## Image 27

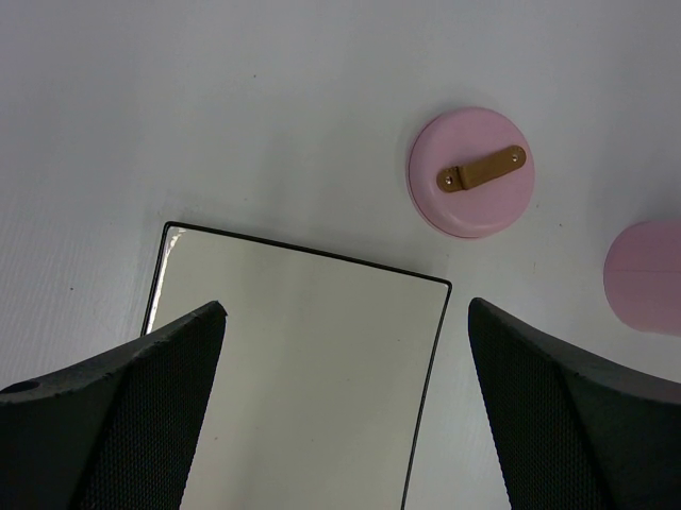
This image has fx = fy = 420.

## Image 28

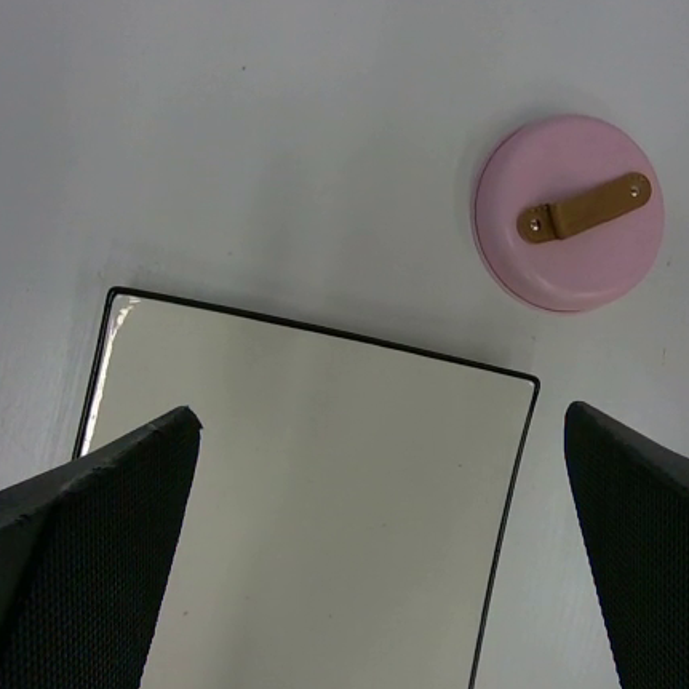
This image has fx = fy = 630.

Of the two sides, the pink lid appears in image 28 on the right.
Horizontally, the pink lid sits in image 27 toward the right.
